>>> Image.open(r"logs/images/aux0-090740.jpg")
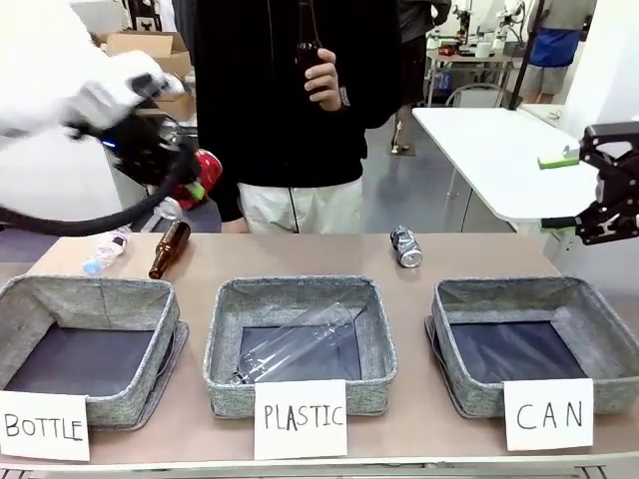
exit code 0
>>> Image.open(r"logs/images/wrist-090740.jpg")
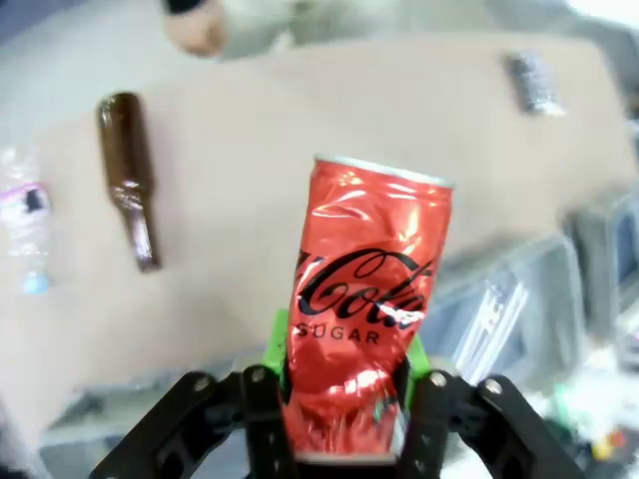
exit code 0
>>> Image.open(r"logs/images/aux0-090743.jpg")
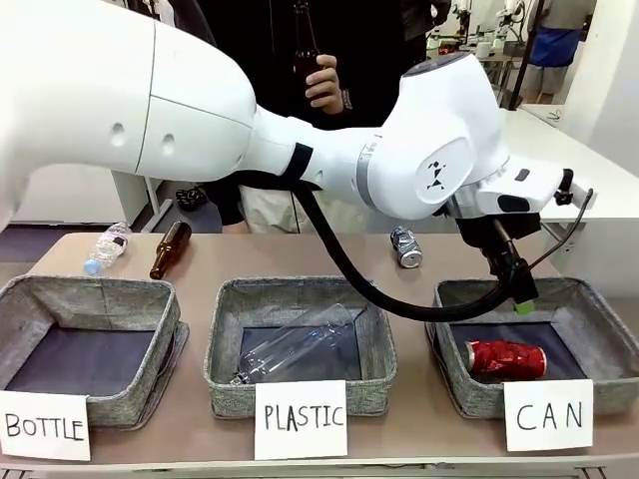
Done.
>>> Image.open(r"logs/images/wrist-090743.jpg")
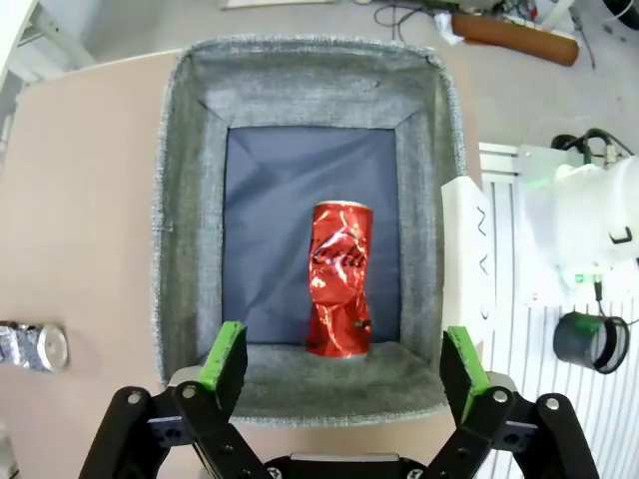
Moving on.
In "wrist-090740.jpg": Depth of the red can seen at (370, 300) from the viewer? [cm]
Close to 11.3 centimeters.

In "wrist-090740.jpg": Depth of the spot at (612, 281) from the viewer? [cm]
Its depth is about 40.0 centimeters.

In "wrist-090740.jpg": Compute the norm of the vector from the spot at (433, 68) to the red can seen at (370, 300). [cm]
Estimated: 44.6 centimeters.

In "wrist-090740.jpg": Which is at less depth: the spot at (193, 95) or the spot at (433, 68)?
The nearer one is the spot at (193, 95).

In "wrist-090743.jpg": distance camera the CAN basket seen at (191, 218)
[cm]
I'd say 29.3 centimeters.

